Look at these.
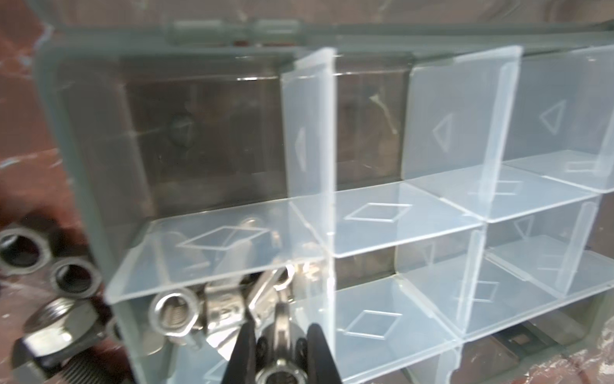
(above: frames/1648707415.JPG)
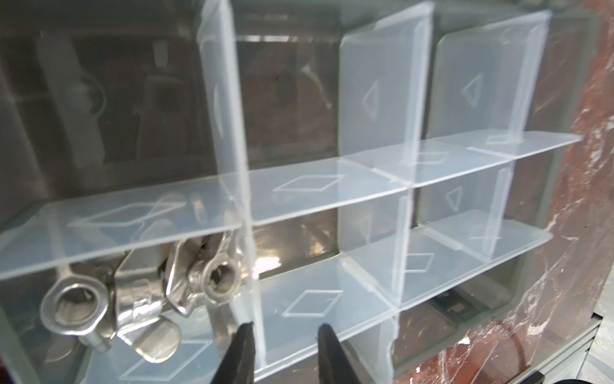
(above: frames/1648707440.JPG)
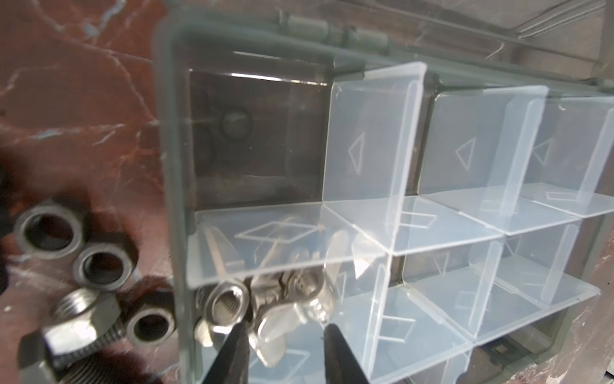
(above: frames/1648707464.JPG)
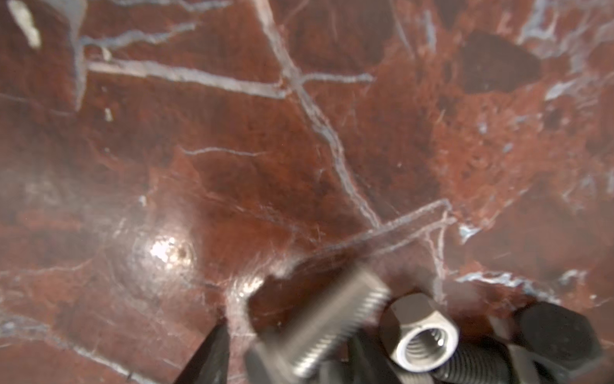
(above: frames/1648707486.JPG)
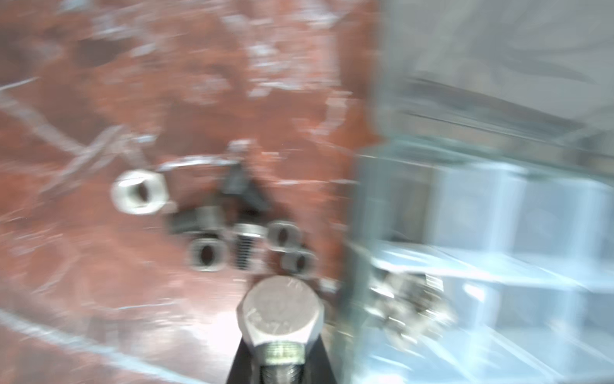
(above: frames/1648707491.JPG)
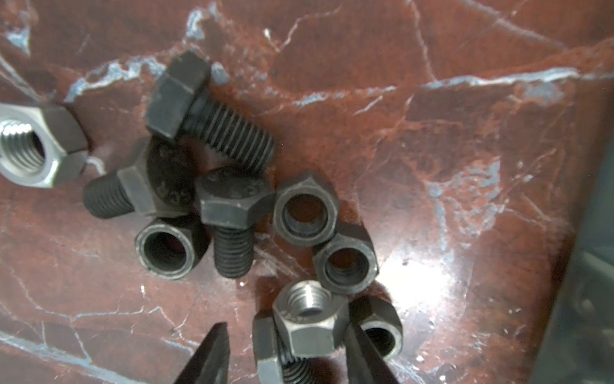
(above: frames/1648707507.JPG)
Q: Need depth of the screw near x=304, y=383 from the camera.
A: Approximately 10.4 cm.
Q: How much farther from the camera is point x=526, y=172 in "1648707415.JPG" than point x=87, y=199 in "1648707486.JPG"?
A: 9.5 cm.
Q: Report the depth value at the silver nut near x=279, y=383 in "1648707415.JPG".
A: Approximately 7.7 cm.
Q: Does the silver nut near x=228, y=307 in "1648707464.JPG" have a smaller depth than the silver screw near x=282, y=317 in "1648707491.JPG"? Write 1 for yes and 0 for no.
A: 0
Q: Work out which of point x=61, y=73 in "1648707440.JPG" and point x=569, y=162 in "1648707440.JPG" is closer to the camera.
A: Point x=61, y=73 in "1648707440.JPG".
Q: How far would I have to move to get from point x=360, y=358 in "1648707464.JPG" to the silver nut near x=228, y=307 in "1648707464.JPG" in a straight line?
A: Approximately 6.4 cm.
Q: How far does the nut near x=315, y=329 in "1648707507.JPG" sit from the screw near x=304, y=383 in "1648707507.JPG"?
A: Approximately 3.7 cm.
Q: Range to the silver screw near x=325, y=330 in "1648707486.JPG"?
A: Approximately 8.5 cm.
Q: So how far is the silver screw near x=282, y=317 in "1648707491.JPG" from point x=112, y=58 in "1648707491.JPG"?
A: Approximately 16.5 cm.
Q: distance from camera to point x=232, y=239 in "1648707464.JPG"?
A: Approximately 9.7 cm.
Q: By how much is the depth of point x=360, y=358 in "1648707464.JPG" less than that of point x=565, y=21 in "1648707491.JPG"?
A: 10.7 cm.
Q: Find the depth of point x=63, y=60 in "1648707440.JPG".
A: Approximately 9.1 cm.
